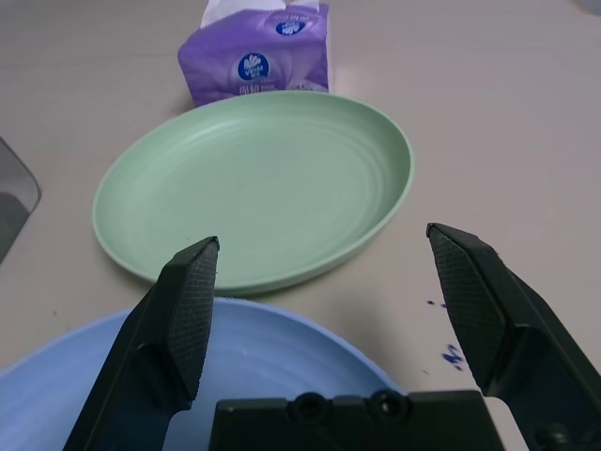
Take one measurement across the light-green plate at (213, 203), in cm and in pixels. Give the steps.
True size ≈ 17.7 cm
Opposite edges: (96, 233), (411, 154)
Size in pixels = sqrt((411 - 96)^2 + (233 - 154)^2) = 325 px
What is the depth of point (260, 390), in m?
0.14
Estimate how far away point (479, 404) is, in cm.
5.8
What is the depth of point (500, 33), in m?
0.38
